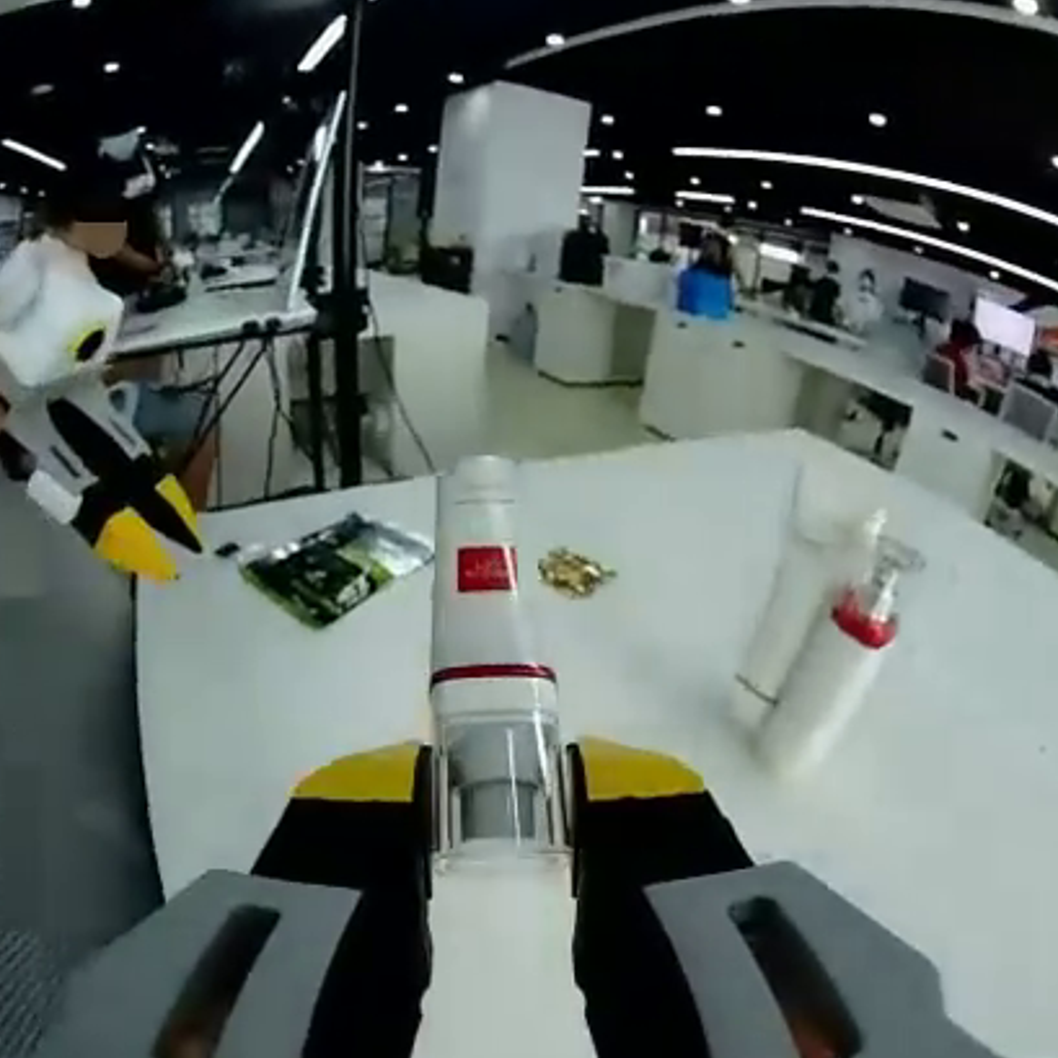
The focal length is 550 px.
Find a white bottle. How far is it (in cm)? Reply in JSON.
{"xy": [492, 697], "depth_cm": 11.2}
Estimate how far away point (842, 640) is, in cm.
24.8
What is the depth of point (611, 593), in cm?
46.6
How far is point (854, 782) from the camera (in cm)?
28.1
